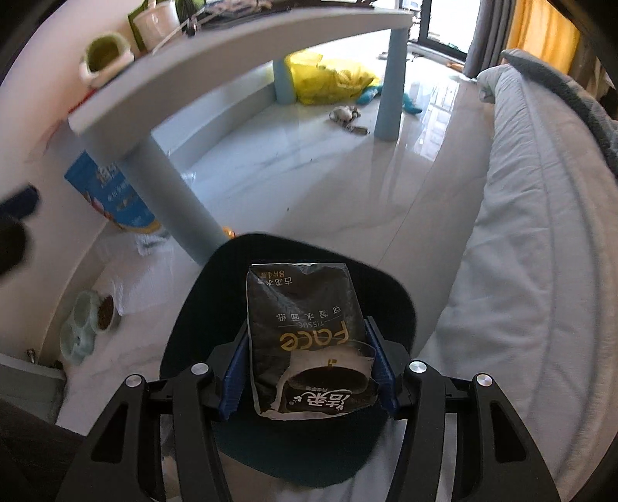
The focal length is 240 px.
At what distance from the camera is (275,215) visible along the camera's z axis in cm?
59.3

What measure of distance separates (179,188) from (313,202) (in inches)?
16.31

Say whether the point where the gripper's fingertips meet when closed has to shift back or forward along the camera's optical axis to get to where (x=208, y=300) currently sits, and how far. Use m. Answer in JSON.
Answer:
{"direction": "forward", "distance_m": 0.119}

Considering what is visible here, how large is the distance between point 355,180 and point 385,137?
237 millimetres

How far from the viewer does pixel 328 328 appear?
99 millimetres

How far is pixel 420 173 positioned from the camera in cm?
62.1

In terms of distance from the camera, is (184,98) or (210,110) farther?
(210,110)

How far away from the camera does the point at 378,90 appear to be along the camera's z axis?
0.80 m

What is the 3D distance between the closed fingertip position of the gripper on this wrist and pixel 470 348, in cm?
14.1

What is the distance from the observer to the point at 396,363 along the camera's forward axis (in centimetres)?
8.0

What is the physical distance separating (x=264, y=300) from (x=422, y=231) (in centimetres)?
53.6

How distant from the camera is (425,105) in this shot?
0.80 meters

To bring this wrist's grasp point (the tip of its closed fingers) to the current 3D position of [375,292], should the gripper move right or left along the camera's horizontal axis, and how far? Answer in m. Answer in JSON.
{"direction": "right", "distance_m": 0.067}

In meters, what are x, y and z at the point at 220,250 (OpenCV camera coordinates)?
(-0.093, -0.012, 0.239)

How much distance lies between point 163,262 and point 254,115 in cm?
67.1

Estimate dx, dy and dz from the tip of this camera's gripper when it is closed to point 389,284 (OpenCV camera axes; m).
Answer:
(0.076, -0.014, 0.087)

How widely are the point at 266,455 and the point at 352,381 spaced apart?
0.18 m

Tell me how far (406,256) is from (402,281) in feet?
0.20

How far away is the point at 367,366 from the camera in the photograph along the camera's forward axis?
0.293 ft

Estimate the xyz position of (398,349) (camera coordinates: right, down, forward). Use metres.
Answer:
(0.038, 0.037, 0.089)

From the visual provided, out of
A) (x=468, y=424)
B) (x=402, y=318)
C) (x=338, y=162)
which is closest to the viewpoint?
(x=468, y=424)

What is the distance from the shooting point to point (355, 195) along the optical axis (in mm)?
599

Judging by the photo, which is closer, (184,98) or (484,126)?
(184,98)

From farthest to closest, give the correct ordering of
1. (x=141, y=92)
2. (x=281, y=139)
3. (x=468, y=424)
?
(x=281, y=139)
(x=141, y=92)
(x=468, y=424)

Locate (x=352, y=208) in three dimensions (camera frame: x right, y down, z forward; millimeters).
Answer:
(111, -133, 583)

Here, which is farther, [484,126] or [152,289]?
[484,126]

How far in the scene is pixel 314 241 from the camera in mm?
550
